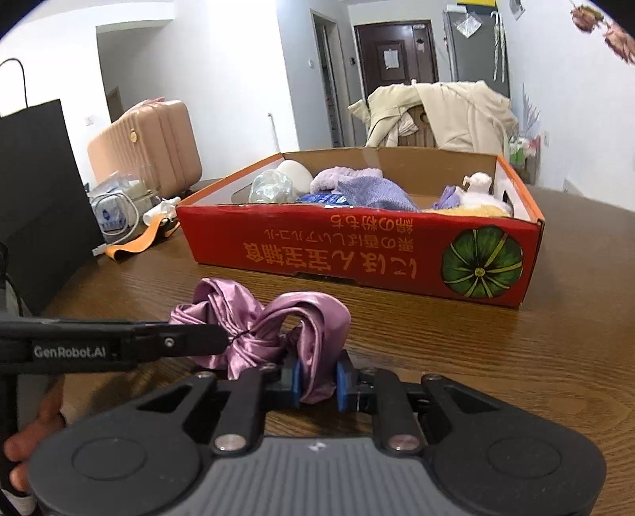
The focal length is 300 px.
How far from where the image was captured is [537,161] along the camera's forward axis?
4.291 feet

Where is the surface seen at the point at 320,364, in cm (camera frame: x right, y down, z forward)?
(0.0, 3.3, 12.4)

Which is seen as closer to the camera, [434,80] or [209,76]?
[209,76]

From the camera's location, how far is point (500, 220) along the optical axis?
15.5cm

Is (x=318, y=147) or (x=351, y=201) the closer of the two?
(x=351, y=201)

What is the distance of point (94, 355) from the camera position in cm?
9.5

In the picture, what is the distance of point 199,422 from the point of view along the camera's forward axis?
6.7 cm

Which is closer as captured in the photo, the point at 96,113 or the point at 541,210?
the point at 541,210

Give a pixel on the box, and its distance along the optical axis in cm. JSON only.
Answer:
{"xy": [357, 254], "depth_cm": 21.5}

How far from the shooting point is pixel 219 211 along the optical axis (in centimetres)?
24.8

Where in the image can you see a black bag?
(36, 199)

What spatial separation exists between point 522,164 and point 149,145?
1.793 meters

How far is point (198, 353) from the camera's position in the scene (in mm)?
142

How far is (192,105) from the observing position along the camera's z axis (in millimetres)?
2677

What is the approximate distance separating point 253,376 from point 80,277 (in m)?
0.456

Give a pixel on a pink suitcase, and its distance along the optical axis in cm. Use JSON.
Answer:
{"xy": [151, 147], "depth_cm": 49.2}

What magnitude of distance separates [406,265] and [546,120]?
5.600 ft

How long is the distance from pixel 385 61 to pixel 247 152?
2.651 meters

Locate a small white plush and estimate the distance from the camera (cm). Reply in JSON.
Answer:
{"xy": [480, 185], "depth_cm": 31.1}

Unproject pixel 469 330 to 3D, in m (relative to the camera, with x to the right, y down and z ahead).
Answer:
(0.101, 0.029, 0.179)

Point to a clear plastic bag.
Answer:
(274, 187)

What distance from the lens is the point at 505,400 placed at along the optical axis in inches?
5.20
